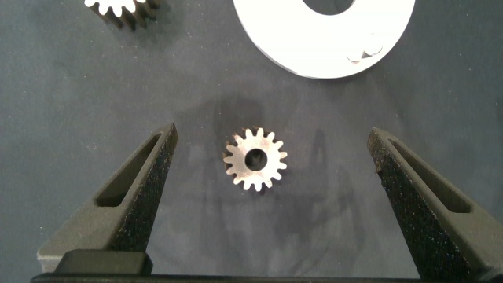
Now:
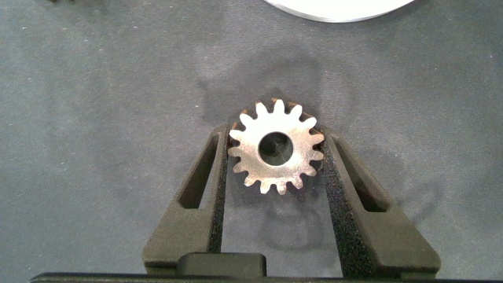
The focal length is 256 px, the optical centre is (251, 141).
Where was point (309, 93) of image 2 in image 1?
[284, 121]
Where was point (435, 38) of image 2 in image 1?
[366, 99]
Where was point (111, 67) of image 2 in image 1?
[149, 80]
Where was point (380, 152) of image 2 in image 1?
[326, 167]
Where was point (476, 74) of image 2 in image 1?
[388, 125]
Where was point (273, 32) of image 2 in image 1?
[267, 77]
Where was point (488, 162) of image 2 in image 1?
hidden
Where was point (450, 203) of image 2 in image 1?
[368, 209]
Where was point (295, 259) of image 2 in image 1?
[259, 241]
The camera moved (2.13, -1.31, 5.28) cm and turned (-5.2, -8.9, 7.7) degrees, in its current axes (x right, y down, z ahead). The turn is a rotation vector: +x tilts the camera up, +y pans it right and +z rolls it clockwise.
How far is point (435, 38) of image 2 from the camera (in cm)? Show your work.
Match in image 1: (366, 99)
Lens distortion: small
Without the rotation = (366, 99) rotated by (5.2, 8.9, -7.7) degrees = (412, 50)
Disparity in x = 412 - 435 = -23 px
Pixels from centre = 412 - 251 = 161 px
Depth = (focal length * move right - pixels from centre * move ahead) / disparity = (256 * 2.13 - 161 * 5.28) / (-23) = (545.28 - 850.08) / (-23) = -304.8 / (-23) = 13.3 cm
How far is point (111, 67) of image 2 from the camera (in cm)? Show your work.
Match in image 1: (149, 80)
Lens distortion: small
Without the rotation = (149, 80) rotated by (5.2, 8.9, -7.7) degrees = (182, 70)
Disparity in x = 182 - 111 = 71 px
Pixels from centre = 182 - 251 = -69 px
Depth = (focal length * move right - pixels from centre * move ahead) / disparity = (256 * 2.13 - (-69) * 5.28) / 71 = (545.28 - (-364.32)) / 71 = 909.6 / 71 = 12.8 cm
